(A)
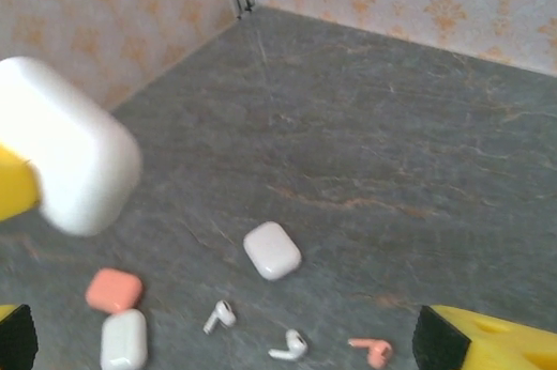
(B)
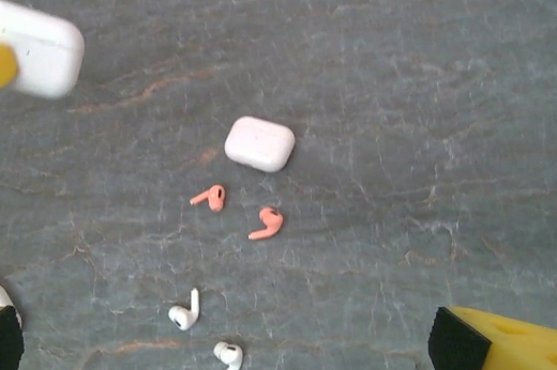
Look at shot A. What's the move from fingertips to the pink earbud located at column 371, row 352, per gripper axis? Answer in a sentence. Move 4.6 in right, 7.9 in down and 6.4 in forward.
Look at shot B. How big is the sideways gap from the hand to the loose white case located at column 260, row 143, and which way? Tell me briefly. 1.3 in right or so.
